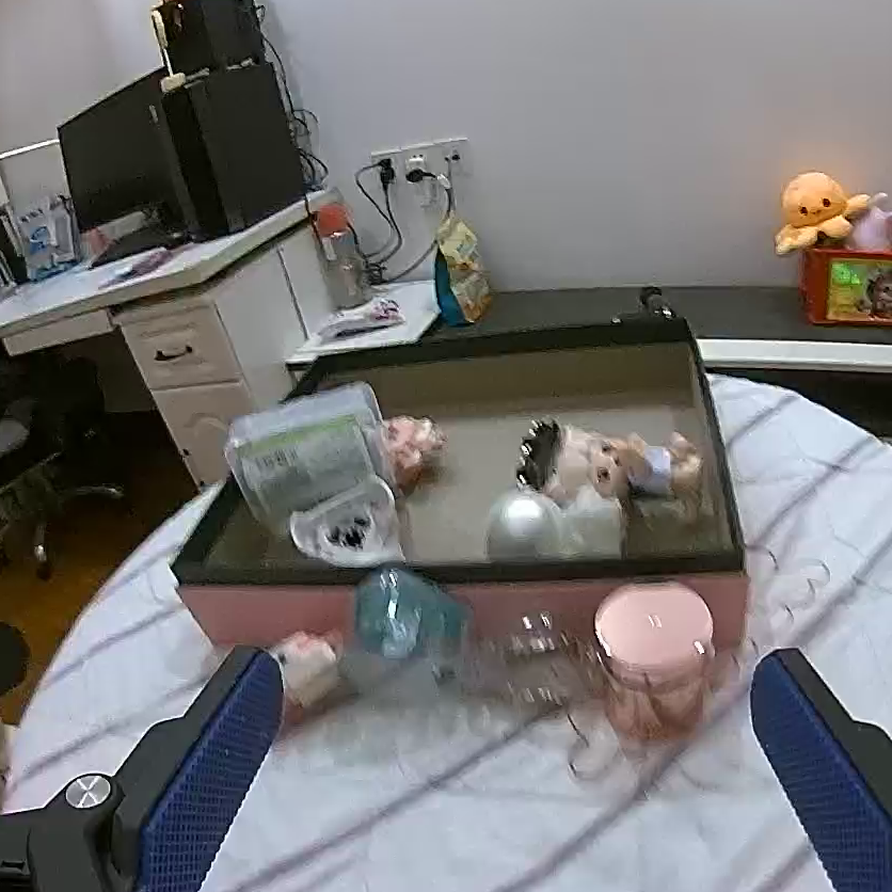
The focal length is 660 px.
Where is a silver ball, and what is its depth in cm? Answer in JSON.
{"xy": [522, 522], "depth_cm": 30.8}
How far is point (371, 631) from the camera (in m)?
0.26
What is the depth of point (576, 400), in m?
0.46
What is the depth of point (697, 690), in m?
0.24
